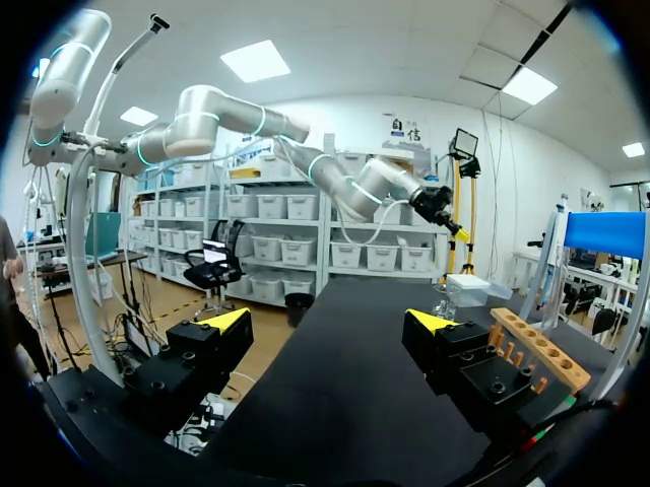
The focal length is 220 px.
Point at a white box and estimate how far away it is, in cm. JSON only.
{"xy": [301, 205], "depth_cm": 198.2}
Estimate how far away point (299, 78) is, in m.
2.000
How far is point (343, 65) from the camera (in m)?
1.733
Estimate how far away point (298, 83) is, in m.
2.113
